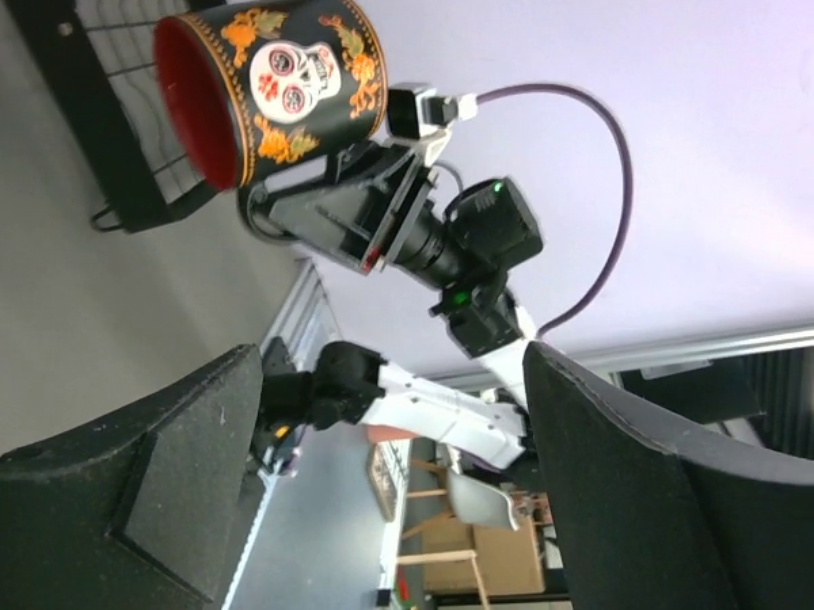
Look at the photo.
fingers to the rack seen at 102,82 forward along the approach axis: 27.9 centimeters
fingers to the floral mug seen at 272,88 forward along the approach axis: 18.3 centimeters
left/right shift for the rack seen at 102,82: Left by 21.2 centimeters
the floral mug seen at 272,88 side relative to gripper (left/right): Left
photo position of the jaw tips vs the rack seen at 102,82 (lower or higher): Lower
